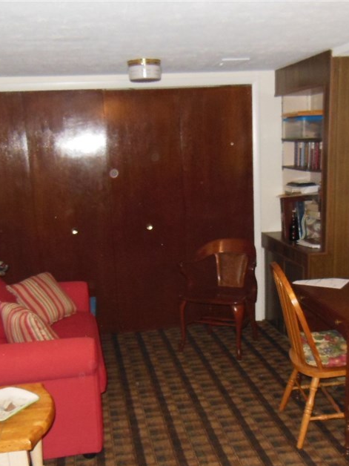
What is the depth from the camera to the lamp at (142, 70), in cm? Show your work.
Edge pixels: (127, 70), (161, 70)
True size parallel to the image plane ~ 23.3 cm
Size in pixels = 161 - 127 = 34 px
Focal length ~ 550 px
Distance = focal length * true size / size in pixels = 550 * 23.3 / 34 = 376.9 cm
